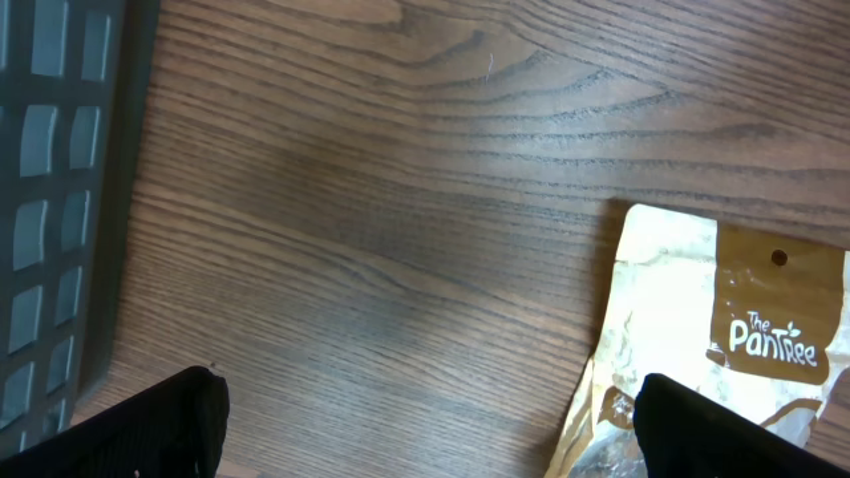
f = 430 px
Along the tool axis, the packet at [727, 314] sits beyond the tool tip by 92 millimeters.
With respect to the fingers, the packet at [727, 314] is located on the right.
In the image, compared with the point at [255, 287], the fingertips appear lower.
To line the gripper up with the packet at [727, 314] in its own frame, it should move 139 millimeters to the right and 45 millimeters down.
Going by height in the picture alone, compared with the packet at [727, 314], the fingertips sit lower.
